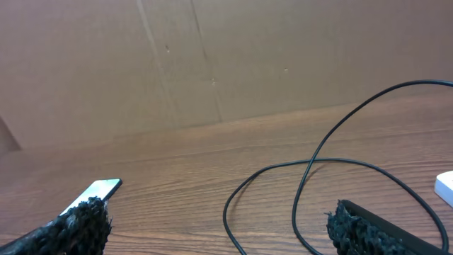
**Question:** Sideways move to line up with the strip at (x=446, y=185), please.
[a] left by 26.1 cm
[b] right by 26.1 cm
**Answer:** [b] right by 26.1 cm

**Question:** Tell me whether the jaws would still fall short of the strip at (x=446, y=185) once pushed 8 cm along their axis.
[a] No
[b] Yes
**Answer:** [b] Yes

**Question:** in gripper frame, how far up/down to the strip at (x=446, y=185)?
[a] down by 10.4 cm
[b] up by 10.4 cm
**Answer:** [a] down by 10.4 cm

